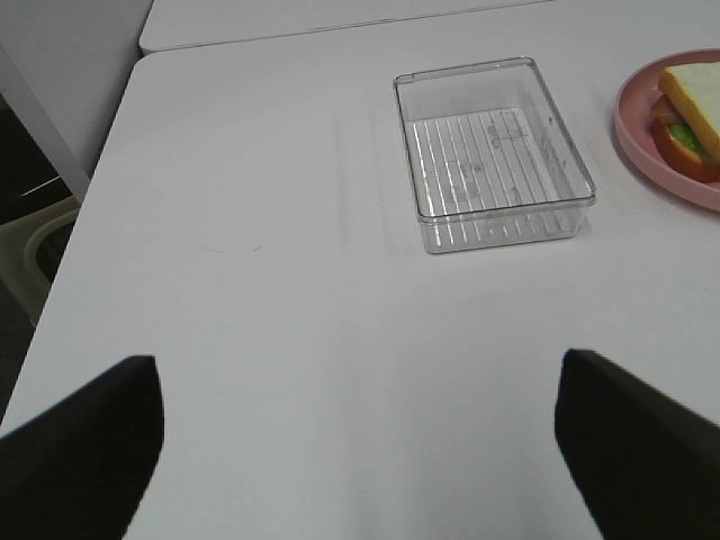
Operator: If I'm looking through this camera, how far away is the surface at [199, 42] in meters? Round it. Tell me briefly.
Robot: About 0.70 metres.
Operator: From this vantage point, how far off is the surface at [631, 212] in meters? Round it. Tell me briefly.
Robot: Somewhere near 0.46 metres.
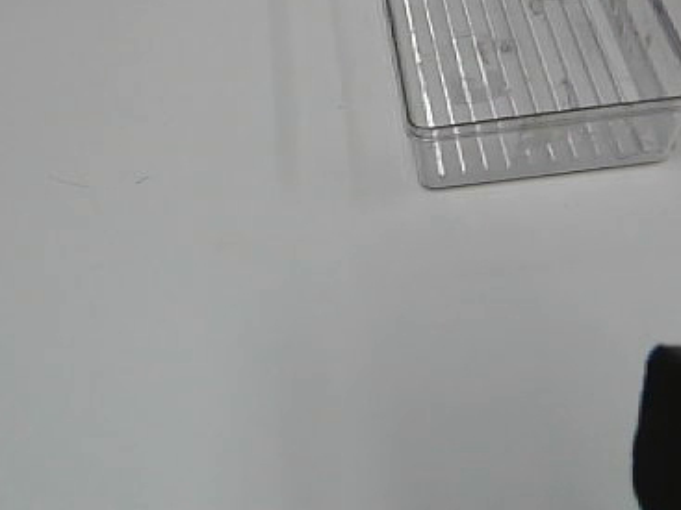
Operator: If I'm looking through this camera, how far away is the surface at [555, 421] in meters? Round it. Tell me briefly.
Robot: About 0.38 metres.
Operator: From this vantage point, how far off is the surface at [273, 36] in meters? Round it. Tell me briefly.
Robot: Somewhere near 0.53 metres.
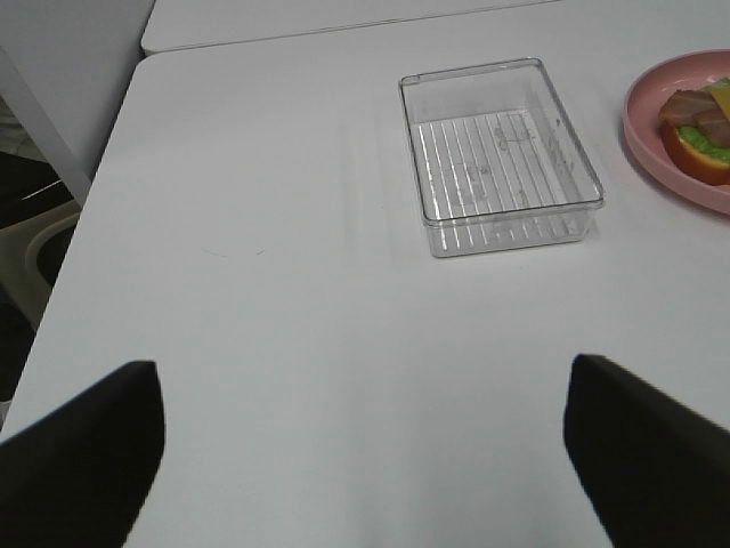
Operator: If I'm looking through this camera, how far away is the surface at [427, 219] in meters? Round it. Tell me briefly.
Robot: About 0.42 metres.
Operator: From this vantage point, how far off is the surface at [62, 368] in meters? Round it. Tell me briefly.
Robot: Somewhere near 0.42 metres.
